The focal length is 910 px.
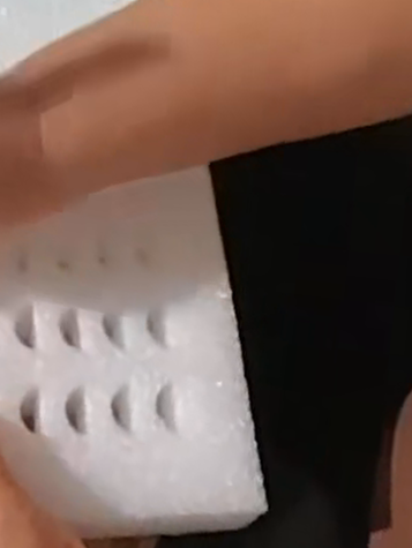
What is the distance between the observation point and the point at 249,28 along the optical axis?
0.939 feet

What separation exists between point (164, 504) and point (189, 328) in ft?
0.208

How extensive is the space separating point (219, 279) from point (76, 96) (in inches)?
3.67

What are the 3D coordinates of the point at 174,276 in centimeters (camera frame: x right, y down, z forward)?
(-1.2, 0.1, 32.9)

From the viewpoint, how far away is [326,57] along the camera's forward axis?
29.4 centimetres

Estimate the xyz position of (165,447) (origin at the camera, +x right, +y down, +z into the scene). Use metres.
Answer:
(-0.013, 0.056, 0.294)

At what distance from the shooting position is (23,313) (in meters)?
0.309

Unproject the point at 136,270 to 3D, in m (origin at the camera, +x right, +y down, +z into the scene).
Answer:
(-0.025, -0.001, 0.327)

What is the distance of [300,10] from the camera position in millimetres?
288

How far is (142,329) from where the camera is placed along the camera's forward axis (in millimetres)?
316

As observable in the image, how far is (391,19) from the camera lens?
11.55 inches

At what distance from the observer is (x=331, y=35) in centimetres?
29.1

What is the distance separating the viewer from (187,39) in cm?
27.9

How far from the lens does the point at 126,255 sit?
0.336 m
